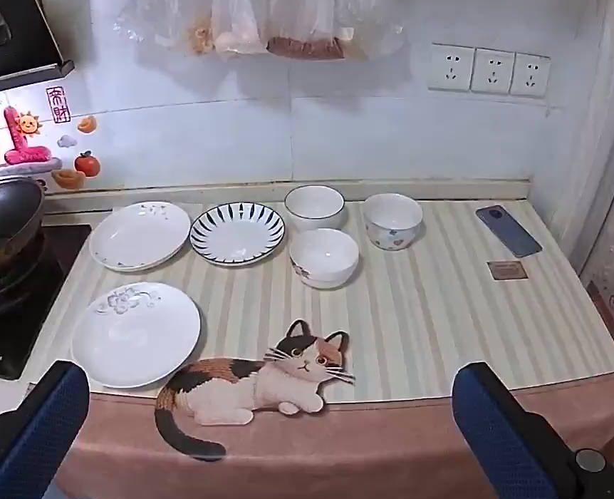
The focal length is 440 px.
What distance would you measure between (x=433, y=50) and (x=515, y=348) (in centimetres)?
52.9

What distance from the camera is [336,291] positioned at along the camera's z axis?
72.3 cm

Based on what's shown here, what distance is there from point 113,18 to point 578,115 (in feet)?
3.027

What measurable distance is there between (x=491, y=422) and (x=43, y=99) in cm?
92.2

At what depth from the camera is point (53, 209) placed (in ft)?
2.931

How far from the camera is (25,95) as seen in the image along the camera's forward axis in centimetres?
72.1

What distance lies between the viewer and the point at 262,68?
73.8 cm

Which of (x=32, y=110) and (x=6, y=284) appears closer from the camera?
(x=6, y=284)

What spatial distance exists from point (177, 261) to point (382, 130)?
464mm

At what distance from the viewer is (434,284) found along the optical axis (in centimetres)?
73.5

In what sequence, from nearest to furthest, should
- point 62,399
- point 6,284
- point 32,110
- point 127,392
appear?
point 62,399 < point 127,392 < point 6,284 < point 32,110

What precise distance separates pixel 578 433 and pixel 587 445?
0.244 ft

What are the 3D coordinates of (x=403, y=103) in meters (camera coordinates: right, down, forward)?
(0.187, -0.276, 0.792)

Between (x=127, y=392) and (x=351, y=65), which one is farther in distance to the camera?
(x=351, y=65)

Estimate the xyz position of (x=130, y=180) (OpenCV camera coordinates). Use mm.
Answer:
(-374, -146, 878)

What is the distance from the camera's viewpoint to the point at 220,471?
0.508 meters

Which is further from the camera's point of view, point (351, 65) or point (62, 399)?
point (351, 65)

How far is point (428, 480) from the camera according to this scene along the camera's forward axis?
0.546m

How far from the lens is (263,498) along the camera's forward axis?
1.816ft

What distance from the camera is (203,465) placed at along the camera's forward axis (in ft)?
1.641

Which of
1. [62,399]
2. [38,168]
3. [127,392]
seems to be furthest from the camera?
[38,168]

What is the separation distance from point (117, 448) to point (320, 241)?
46.2cm

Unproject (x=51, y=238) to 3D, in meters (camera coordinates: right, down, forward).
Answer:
(-0.543, -0.021, 0.827)
